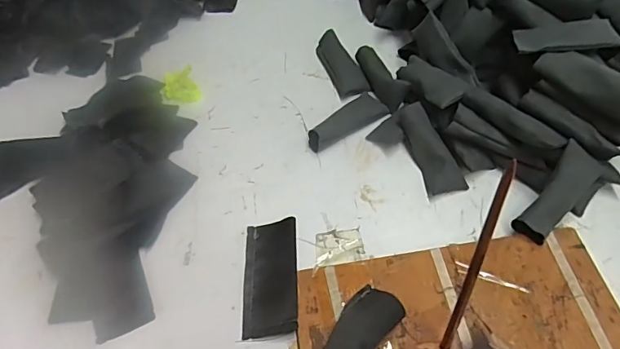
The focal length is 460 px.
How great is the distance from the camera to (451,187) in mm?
484

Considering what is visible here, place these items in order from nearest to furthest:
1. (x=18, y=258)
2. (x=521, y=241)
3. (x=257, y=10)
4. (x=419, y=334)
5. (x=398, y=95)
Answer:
(x=419, y=334), (x=521, y=241), (x=18, y=258), (x=398, y=95), (x=257, y=10)

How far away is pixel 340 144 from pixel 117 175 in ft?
0.838

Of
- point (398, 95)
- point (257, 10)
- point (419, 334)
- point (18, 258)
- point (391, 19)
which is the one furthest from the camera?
point (257, 10)

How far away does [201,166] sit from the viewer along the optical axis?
527 mm

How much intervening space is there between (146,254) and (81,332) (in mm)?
90

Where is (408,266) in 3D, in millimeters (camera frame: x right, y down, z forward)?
(92, 86, 425)

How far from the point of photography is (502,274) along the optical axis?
1.358 feet

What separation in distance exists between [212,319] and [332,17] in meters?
0.478

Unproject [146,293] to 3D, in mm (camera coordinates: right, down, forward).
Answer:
(-158, 114, 439)

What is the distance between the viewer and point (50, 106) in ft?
2.001

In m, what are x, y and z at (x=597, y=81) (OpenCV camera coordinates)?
(0.270, -0.088, 0.427)

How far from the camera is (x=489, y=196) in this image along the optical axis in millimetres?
478

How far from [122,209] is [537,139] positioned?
1.394 feet

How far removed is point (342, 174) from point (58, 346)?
0.320 metres

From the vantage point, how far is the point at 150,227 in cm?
48.0

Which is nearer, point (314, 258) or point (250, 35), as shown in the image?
point (314, 258)

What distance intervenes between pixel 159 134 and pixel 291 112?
0.163 metres

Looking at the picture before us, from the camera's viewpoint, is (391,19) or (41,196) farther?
(391,19)

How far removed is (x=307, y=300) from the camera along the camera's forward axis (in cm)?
41.0

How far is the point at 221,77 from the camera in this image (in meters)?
0.625

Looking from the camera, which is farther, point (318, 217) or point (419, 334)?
point (318, 217)

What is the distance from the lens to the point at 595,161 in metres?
0.437
